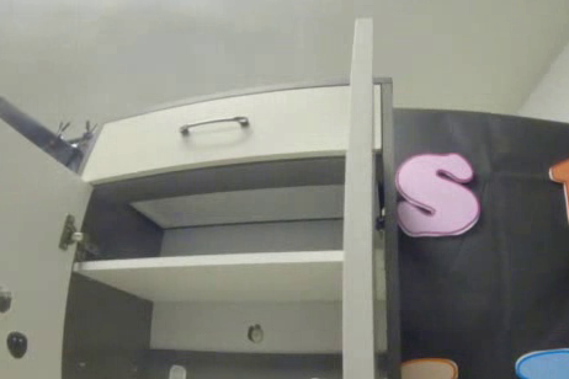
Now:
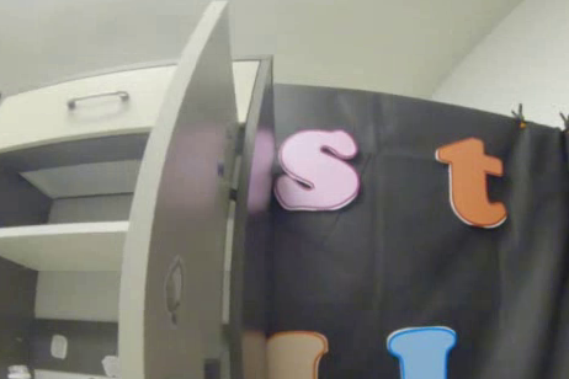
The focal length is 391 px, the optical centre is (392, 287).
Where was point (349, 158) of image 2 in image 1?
[466, 181]
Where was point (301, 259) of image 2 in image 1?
[428, 285]
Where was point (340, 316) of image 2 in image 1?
[469, 342]
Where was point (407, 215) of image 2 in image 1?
[526, 237]
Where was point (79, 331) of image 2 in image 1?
[198, 361]
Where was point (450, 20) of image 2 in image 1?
[527, 34]
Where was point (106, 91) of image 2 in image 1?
[222, 117]
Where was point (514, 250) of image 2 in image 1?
out of view
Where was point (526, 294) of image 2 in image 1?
out of view
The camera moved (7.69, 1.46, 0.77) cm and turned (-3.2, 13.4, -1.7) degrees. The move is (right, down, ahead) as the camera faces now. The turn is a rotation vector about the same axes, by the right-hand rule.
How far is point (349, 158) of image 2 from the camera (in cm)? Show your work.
Match in image 1: (466, 181)
Lens distortion: too large to triangulate
Estimated depth ≈ 88.5 cm
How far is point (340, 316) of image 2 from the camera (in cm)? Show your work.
Match in image 1: (469, 342)
Lens distortion: too large to triangulate
Estimated depth ≈ 81.0 cm
